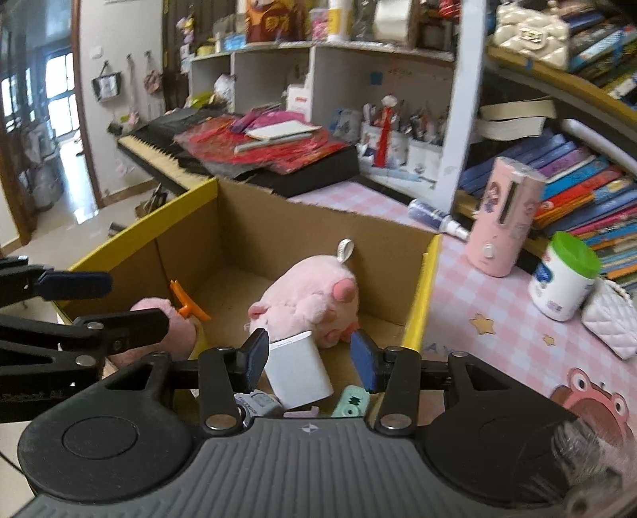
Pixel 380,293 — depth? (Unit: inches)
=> About 11.1 in
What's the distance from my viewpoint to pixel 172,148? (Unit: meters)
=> About 0.718 m
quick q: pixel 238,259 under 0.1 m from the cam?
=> No
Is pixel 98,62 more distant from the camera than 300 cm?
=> No
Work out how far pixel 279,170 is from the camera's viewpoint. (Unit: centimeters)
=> About 49.9 cm
